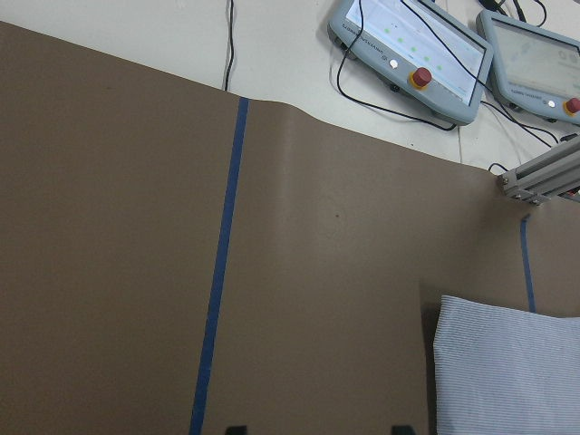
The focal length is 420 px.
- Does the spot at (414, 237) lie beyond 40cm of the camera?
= yes
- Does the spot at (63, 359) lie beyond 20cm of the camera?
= yes
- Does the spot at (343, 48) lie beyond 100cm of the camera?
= no
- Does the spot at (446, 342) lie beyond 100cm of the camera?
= no
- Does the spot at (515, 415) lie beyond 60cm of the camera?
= no
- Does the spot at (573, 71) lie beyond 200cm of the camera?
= no
